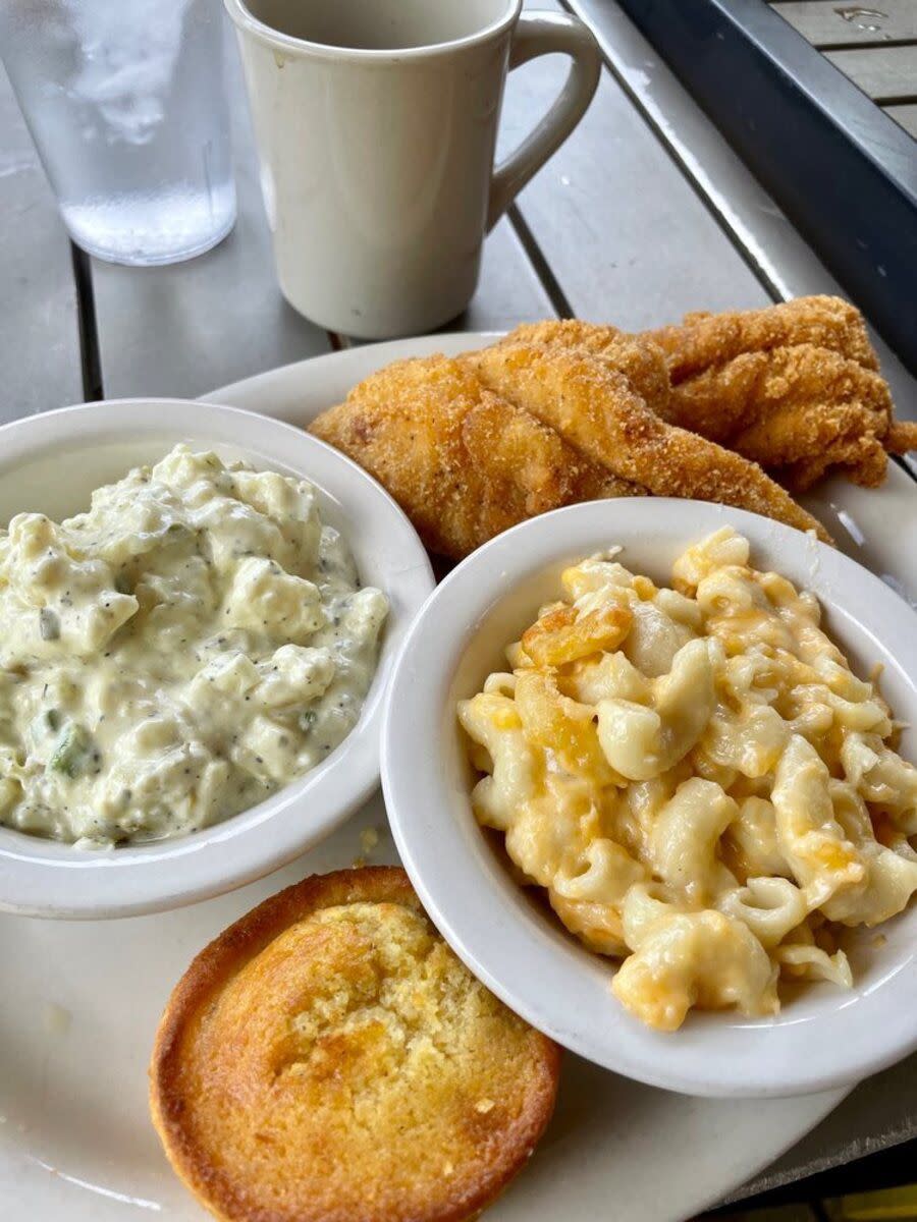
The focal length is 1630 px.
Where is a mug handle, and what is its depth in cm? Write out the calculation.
Position in the image: (560, 112)
Edge pixels: (489, 230), (573, 17)
Size in the image = √((573 - 489)² + (230 - 17)²) = 229 px
Physical size ≈ 6.3 cm
Depth = focal length × physical size / size in the image = 1630 × 6.3 / 229 = 44.8 cm
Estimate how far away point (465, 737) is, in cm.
35.8
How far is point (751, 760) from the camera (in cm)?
34.3
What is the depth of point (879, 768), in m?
0.347
